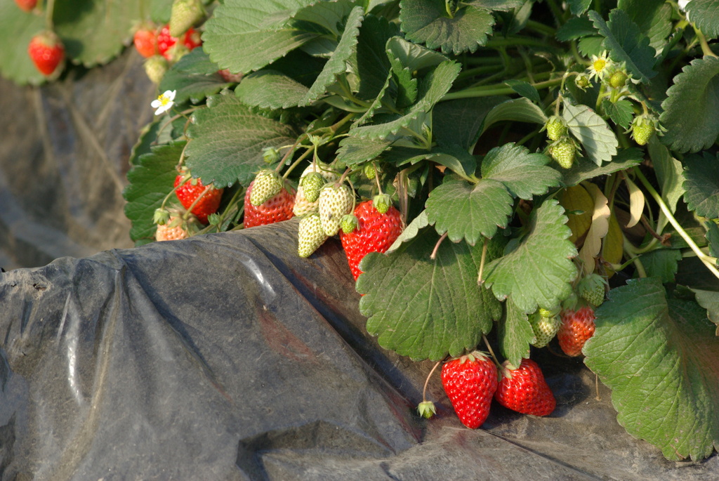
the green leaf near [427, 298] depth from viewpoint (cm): 45.7
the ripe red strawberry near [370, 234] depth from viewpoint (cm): 45.3
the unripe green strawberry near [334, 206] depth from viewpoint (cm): 45.3
